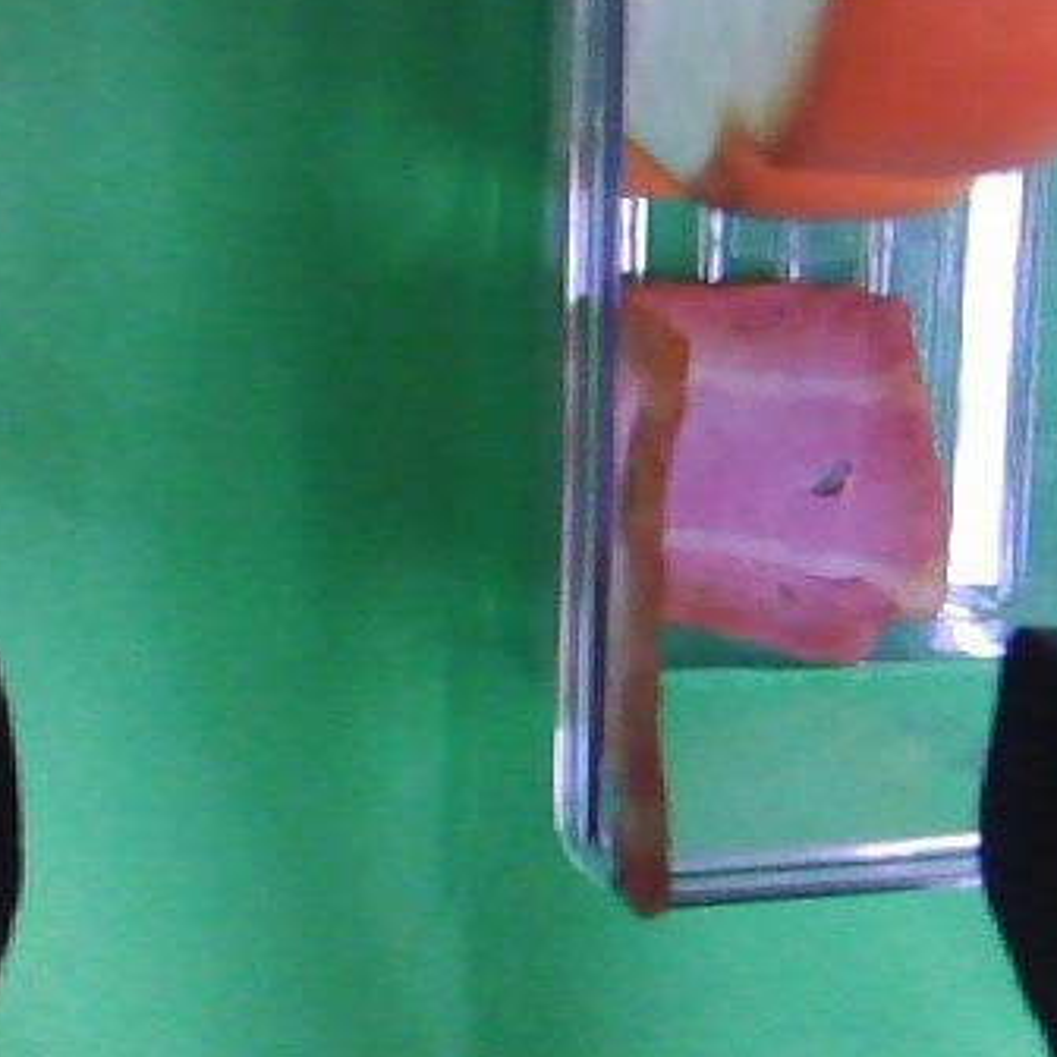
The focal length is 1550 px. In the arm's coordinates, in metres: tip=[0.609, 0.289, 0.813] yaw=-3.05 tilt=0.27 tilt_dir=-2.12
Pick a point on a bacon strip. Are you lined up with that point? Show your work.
Bacon strip: pixel (788, 473)
Where the gripper would land: (382, 498)
Error right in the picture: about 0.053 m
Error up in the picture: about 0.002 m
Picture right, in the arm's axes = (cos(yaw), sin(yaw)) = (cos(-3.05), sin(-3.05)) = (-0.996, -0.091)
Picture up, in the arm's axes = (-sin(yaw), cos(yaw)) = (0.091, -0.996)
Move = error right * picture right + error up * picture up = 0.053 * (-0.996, -0.091) + 0.002 * (0.091, -0.996) = (-0.053, -0.007) m
Goal = tip + move = (0.609, 0.289) + (-0.053, -0.007) = (0.556, 0.282) m
Distance to move = sqrt((-0.053)^2 + (-0.007)^2) = 0.053 m
Lined up (within 0.02 m)? 0.053 >= 0.02, so no
